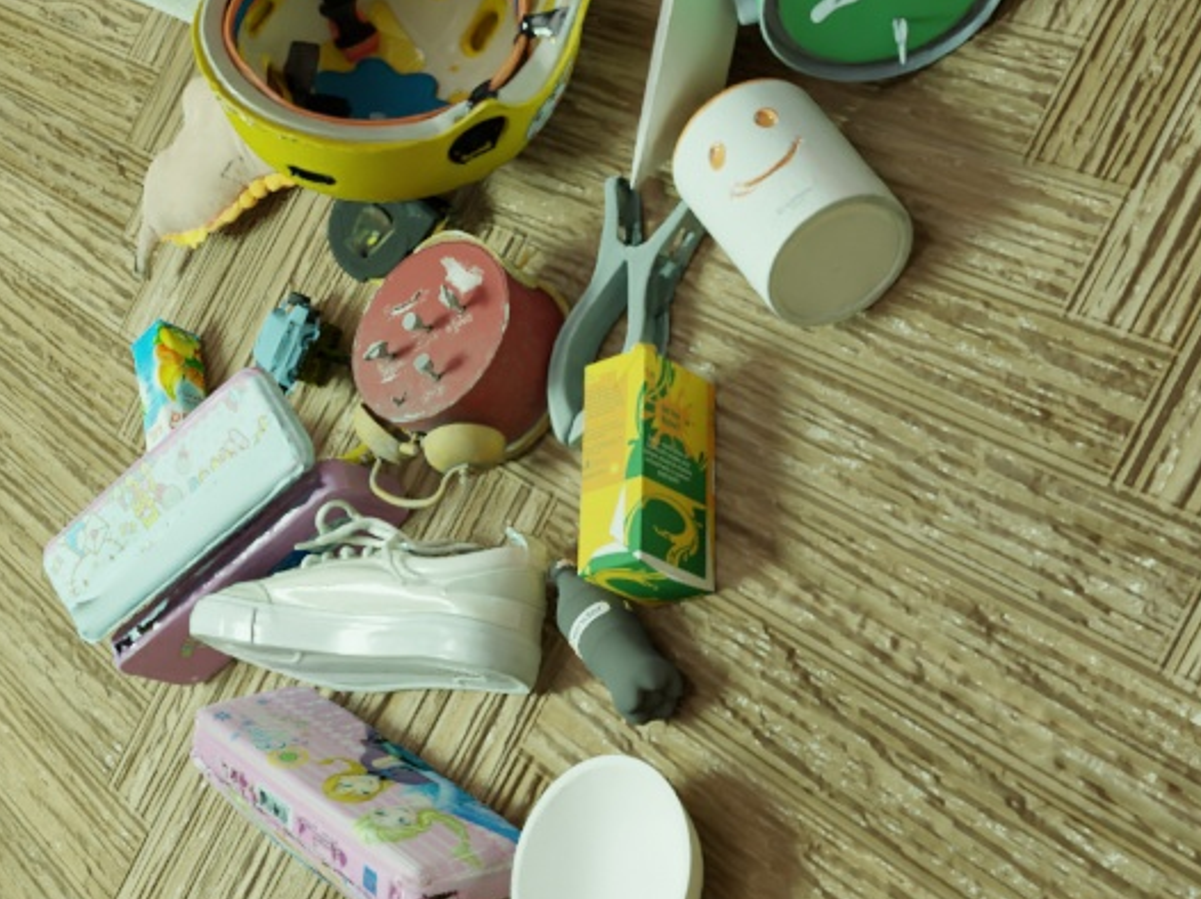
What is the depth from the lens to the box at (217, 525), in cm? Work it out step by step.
Edge pixels: (81, 640), (309, 438)
Physical span across the line of sight: about 18.2 cm
Apparent span = sqrt((309 - 81)^2 + (640 - 438)^2) = 305 px
Focal length: about 2100 px
Depth = focal length * physical span / apparent span = 2100 * 18.2 / 305 = 125.3 cm
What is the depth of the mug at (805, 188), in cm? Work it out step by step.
Edge pixels: (705, 102), (874, 302)
Physical span across the line of sight: about 13.0 cm
Apparent span = sqrt((874 - 705)^2 + (302 - 102)^2) = 262 px
Depth = focal length * physical span / apparent span = 2100 * 13.0 / 262 = 104.2 cm
